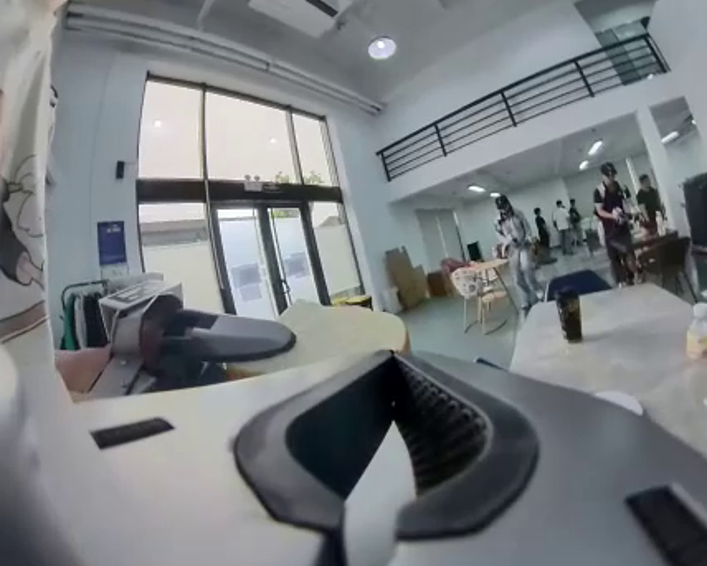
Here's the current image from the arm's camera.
Question: depth from camera for the point at x=552, y=223
Options: 1.87 m | 3.08 m | 5.06 m
Answer: 5.06 m

Question: Is the point at x=562, y=169 further back in the scene than the point at x=392, y=45?
Options: No | Yes
Answer: Yes

Question: Can you measure the point at x=314, y=210 to the point at x=415, y=81?
Options: 2.16 m | 5.96 m | 3.59 m
Answer: 3.59 m

